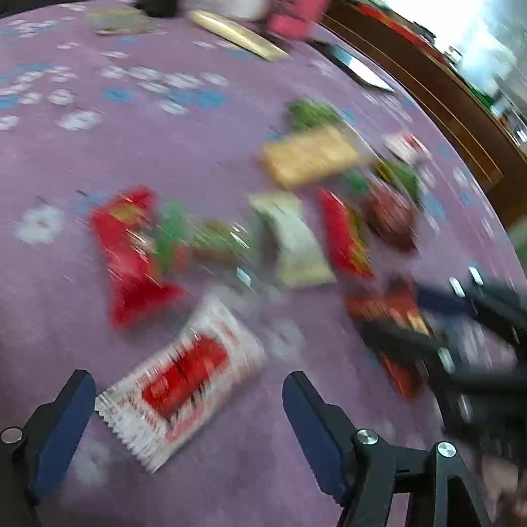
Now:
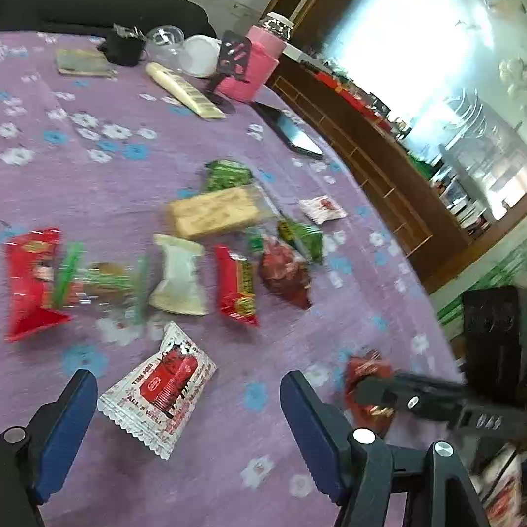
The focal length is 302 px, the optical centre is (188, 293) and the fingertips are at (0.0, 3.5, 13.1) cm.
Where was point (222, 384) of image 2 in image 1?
[351, 345]
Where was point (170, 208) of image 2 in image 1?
[266, 155]
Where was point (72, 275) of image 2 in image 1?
[175, 239]
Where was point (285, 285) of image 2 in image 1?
[396, 230]
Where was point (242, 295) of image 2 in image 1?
[355, 245]
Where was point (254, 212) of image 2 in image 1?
[353, 153]
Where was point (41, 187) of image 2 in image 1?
[116, 147]
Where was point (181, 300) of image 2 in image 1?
[296, 256]
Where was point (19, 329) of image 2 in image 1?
[123, 309]
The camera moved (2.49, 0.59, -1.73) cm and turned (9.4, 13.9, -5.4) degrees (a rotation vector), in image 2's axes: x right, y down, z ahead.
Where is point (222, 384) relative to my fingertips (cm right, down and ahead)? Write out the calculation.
Match in image 1: (351, 345)
Lens distortion: too large to triangulate
Estimated depth ≈ 17.1 cm
Right of the camera ≈ 2.0 cm
Down from the camera ≈ 5.4 cm
Offset = (right, down, depth) − fingertips = (2.0, 5.4, 17.1) − (0.0, 3.5, 13.1) = (2.0, 1.9, 4.0) cm
Would the fingertips close on that exact spot? no
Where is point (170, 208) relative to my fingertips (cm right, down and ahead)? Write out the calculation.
Match in image 1: (266, 155)
Lens distortion: too large to triangulate
Estimated depth ≈ 22.4 cm
Right of the camera ≈ -1.4 cm
Down from the camera ≈ -6.5 cm
Offset = (right, down, depth) − fingertips = (-1.4, -6.5, 22.4) − (0.0, 3.5, 13.1) = (-1.4, -10.0, 9.3) cm
Would the fingertips close on that exact spot? no
